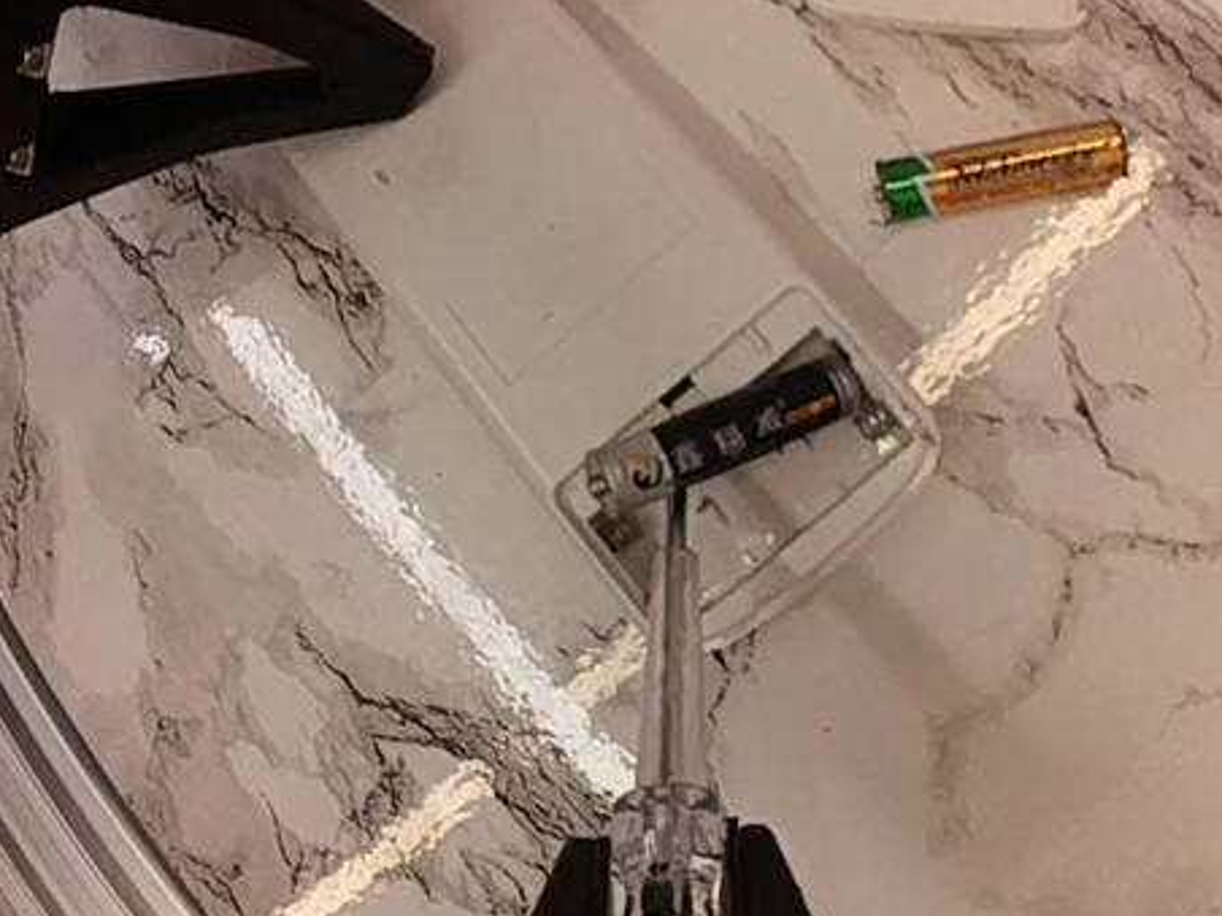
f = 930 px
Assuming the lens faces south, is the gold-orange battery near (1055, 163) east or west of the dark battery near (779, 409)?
West.
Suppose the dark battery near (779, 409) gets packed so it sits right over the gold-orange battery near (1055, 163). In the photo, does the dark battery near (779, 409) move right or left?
Right.
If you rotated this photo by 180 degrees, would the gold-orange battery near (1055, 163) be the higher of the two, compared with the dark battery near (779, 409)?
No.
